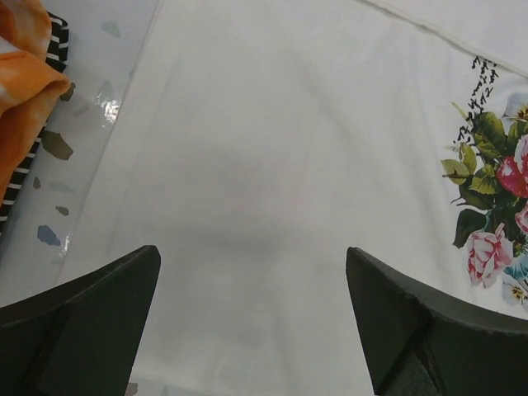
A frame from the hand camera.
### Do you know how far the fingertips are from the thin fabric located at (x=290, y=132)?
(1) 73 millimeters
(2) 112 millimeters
2

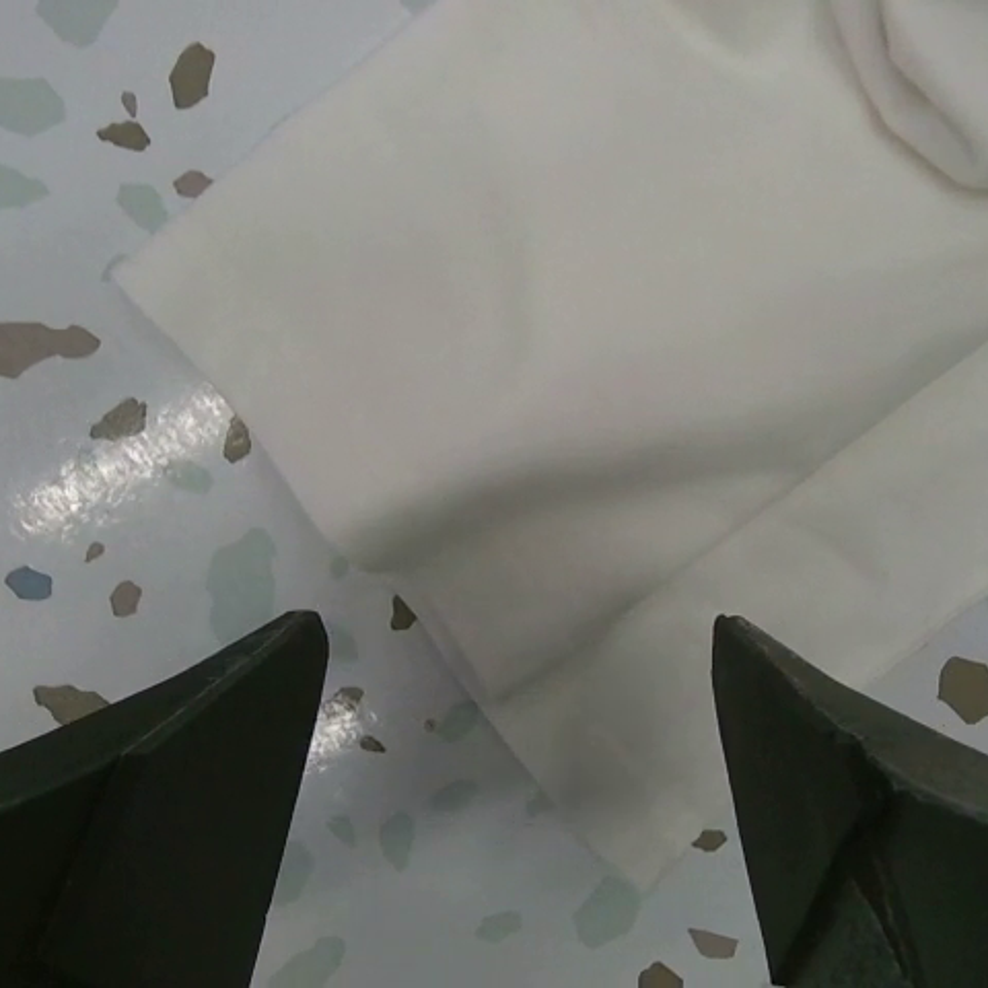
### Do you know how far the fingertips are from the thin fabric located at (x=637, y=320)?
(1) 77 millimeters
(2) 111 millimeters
1

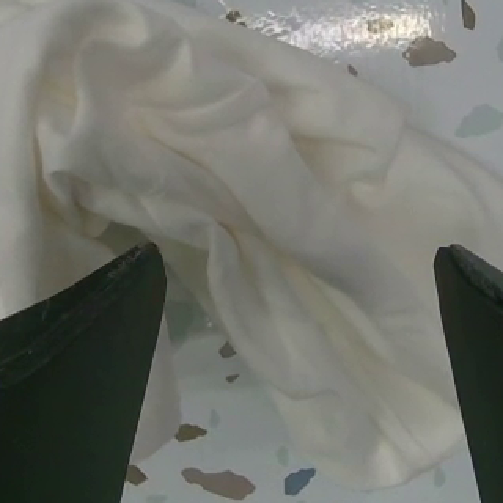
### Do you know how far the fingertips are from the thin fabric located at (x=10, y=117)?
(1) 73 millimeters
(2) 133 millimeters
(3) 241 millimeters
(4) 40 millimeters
1

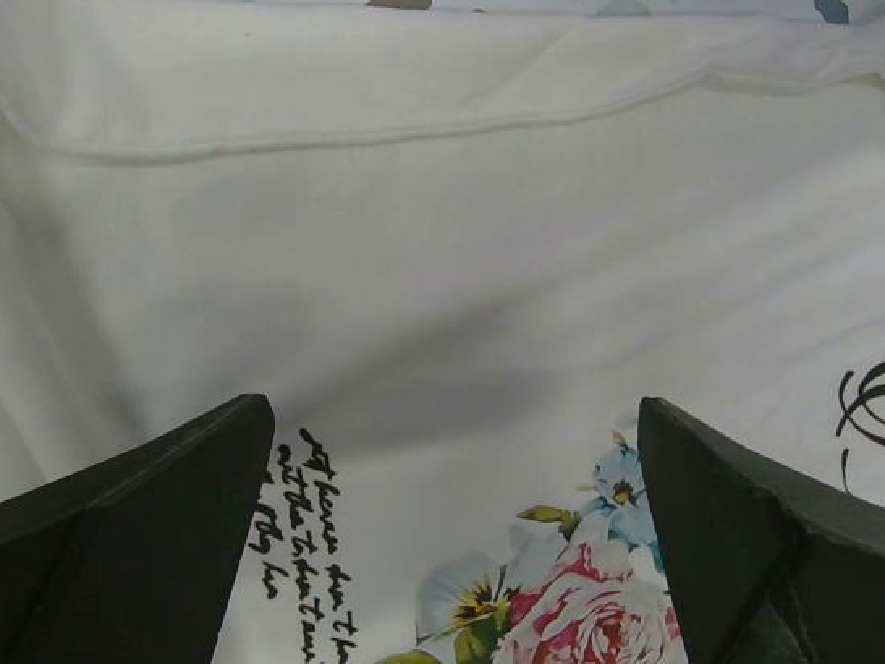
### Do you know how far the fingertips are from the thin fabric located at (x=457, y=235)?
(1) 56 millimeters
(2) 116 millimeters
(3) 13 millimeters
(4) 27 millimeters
1

